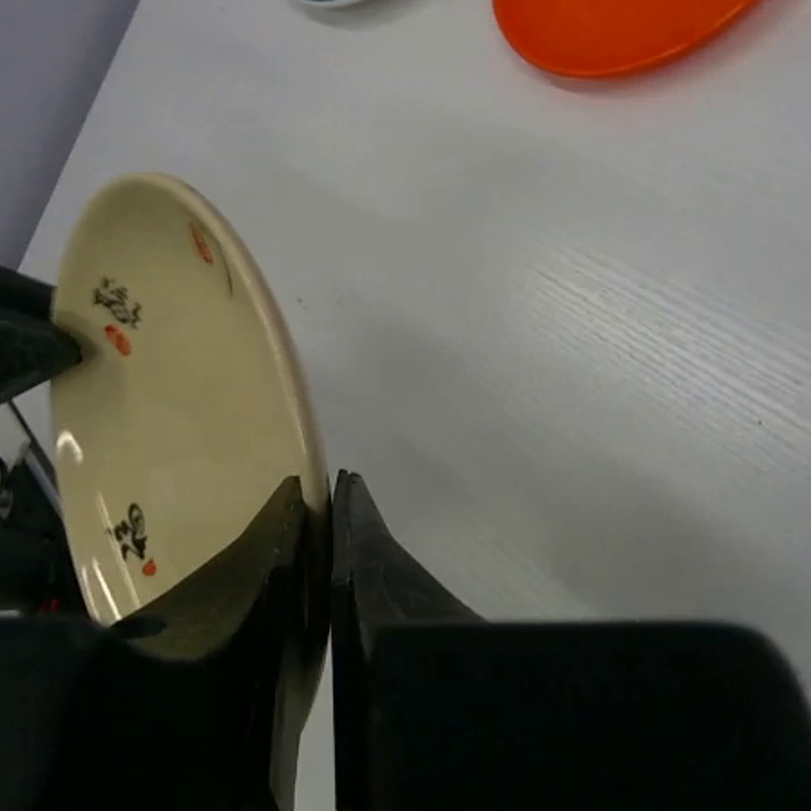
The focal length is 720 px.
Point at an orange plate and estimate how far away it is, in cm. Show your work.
Position in the image: (587, 17)
Edge pixels: (496, 16), (735, 16)
Size in the image = 735 − 496 = 239 px
Actual size ≈ 11.8 cm
Depth = focal length × actual size ÷ size in the image = 720 × 11.8 ÷ 239 = 35.5 cm
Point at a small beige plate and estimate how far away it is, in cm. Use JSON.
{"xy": [185, 420], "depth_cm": 19.5}
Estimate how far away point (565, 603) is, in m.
0.314
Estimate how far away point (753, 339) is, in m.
0.284
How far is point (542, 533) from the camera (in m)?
0.326
